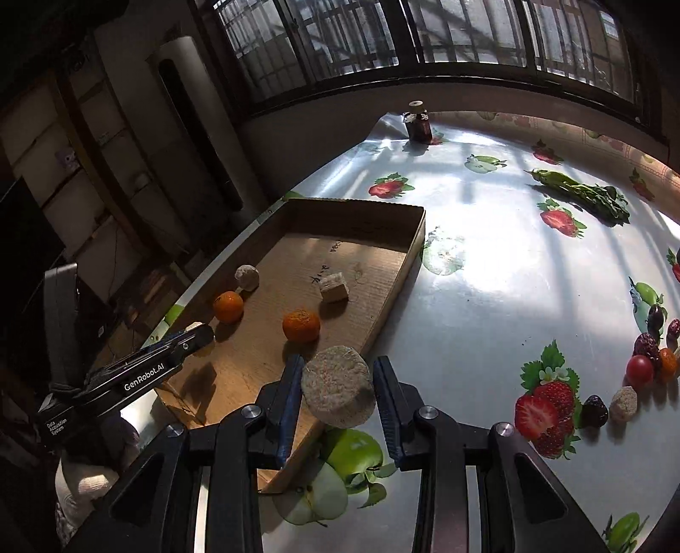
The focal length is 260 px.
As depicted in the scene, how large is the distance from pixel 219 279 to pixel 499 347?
306 mm

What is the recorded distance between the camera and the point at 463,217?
0.290 meters

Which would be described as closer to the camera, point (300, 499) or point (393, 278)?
point (300, 499)

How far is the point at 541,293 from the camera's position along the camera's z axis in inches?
7.52

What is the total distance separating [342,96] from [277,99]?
0.631 metres

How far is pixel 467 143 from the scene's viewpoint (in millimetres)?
450

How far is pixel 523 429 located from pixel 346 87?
1.544 meters

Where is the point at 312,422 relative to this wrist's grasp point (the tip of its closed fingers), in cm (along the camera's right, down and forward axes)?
(-1.9, 6.1, 5.2)

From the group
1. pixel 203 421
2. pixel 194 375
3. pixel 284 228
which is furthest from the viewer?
pixel 284 228

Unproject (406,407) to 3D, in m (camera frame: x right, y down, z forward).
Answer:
(0.023, 0.037, 0.077)

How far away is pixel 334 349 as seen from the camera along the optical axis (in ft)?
0.364

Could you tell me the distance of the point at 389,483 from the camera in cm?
13.9

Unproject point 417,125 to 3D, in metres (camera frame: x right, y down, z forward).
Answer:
(0.183, -0.377, 0.475)

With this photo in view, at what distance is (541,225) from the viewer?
0.244 metres

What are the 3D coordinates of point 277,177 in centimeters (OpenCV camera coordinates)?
(-45.9, -90.8, 186.5)

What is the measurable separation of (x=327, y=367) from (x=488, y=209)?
0.308 m

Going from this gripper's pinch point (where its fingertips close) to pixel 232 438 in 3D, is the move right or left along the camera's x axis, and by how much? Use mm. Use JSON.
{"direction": "left", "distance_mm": 31}

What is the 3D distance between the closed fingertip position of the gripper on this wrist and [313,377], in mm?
26

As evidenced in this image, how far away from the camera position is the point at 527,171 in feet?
1.081

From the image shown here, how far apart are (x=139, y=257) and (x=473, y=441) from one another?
7.074 ft

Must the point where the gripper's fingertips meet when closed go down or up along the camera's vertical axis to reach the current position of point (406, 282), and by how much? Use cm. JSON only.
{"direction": "up", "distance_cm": 4.8}

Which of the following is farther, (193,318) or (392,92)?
(392,92)

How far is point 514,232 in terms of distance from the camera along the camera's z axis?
249 mm

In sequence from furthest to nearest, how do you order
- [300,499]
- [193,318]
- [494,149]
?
[494,149], [193,318], [300,499]

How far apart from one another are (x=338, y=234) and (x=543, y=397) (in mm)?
287

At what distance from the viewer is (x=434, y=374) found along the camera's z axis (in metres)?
0.183

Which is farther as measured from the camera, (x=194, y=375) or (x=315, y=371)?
(x=194, y=375)
